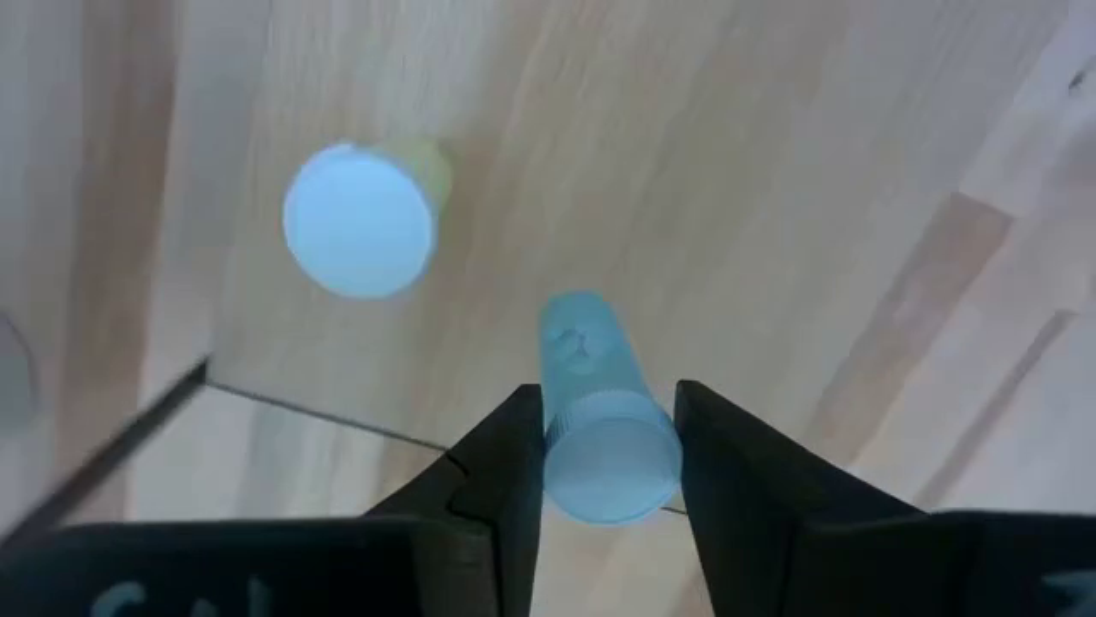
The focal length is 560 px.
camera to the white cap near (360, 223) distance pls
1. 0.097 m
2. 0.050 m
1.
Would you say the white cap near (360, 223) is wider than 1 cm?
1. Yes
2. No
1.
